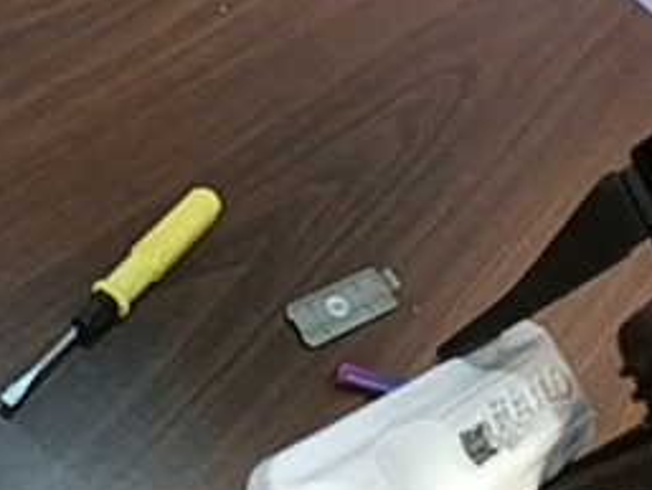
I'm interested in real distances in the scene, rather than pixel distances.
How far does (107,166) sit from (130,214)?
0.101ft

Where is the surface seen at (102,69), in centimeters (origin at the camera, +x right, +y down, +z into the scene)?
(-12.3, -9.7, 45.5)

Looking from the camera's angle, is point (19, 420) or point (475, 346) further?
point (19, 420)

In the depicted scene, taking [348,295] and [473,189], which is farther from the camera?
[473,189]

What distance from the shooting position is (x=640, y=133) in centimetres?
59.0

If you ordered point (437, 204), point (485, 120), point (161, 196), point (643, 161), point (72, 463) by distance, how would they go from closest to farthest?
point (643, 161), point (72, 463), point (161, 196), point (437, 204), point (485, 120)

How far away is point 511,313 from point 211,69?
0.966 feet

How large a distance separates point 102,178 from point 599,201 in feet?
0.884

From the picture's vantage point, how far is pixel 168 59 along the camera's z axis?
47.6 centimetres

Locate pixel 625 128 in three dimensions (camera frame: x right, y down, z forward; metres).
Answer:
(0.217, -0.082, 0.589)

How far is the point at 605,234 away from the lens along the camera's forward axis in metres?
0.221

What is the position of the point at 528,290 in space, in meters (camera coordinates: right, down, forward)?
(0.057, 0.013, 0.236)

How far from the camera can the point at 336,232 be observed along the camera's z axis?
0.449 m

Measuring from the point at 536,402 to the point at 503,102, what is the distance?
34.5 cm

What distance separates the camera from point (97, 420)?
35.0 cm

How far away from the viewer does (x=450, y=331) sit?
43.9cm

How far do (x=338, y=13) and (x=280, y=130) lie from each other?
0.390 ft

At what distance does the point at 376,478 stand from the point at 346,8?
16.12 inches

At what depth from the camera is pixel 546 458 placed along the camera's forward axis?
9.40 inches

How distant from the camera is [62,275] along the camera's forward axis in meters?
0.381

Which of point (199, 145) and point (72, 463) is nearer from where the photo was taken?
point (72, 463)

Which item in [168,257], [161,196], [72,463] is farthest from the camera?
[161,196]

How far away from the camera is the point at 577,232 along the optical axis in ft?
0.741
